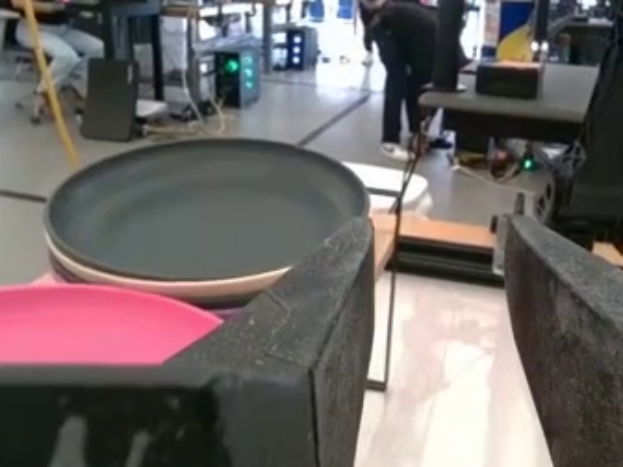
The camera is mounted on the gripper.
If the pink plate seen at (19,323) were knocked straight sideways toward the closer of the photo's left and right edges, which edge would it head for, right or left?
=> left
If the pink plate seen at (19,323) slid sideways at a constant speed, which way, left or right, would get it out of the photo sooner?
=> left
